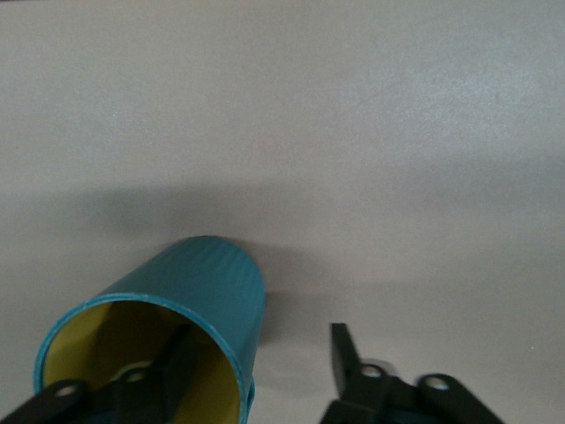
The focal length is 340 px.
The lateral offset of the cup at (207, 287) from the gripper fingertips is 2 centimetres to the left.
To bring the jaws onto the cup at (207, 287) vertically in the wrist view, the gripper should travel 3 centimetres up.
